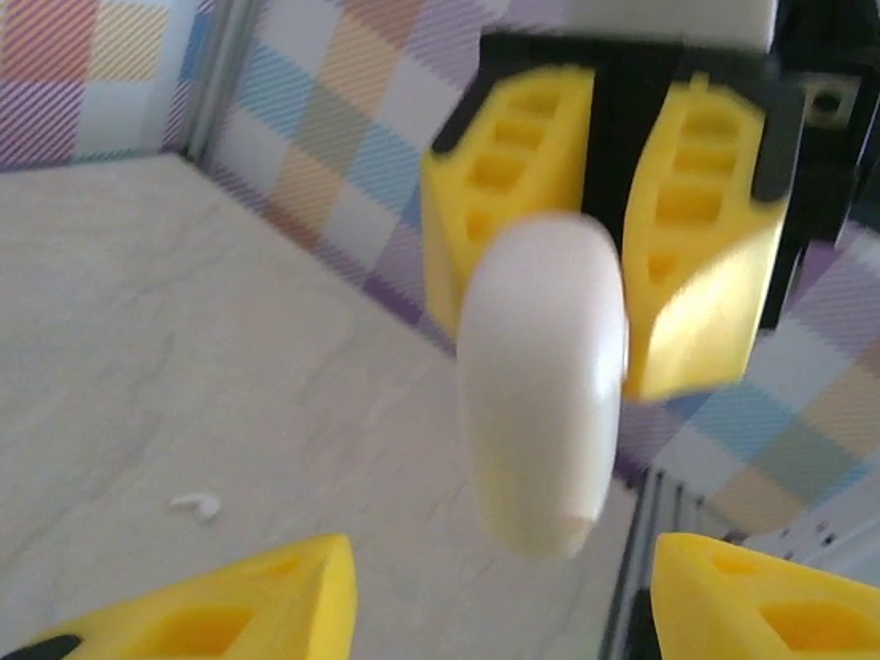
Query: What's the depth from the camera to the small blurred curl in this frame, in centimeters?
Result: 43.8 centimetres
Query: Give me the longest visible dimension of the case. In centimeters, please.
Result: 4.7 centimetres
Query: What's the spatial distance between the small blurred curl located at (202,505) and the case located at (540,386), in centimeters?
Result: 44.1 centimetres
